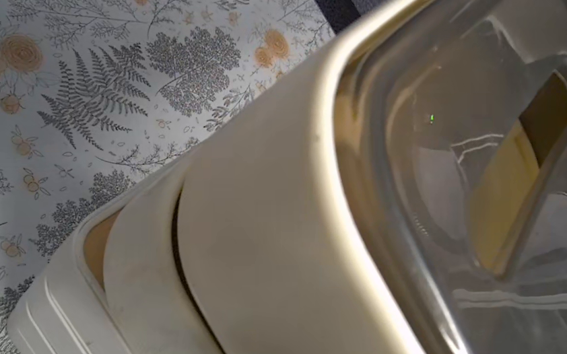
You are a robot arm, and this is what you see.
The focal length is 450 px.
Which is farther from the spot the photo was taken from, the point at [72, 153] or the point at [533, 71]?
the point at [72, 153]
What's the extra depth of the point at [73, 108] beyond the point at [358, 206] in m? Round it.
approx. 0.37 m
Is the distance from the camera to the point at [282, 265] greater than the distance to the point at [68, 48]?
no
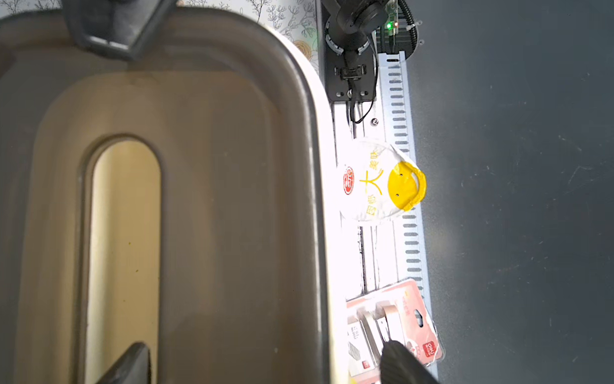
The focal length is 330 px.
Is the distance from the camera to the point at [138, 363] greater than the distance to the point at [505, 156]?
no
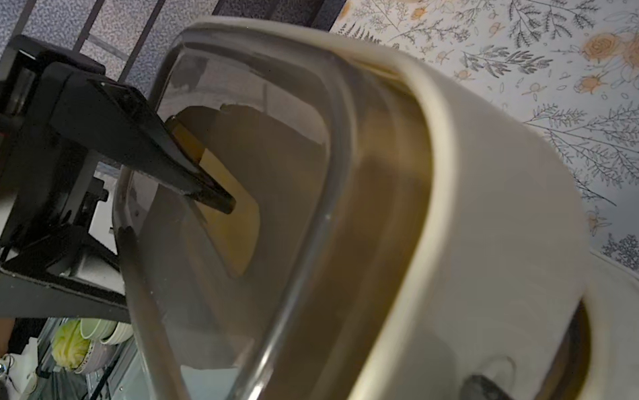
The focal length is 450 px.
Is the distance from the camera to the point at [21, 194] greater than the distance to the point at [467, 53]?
no
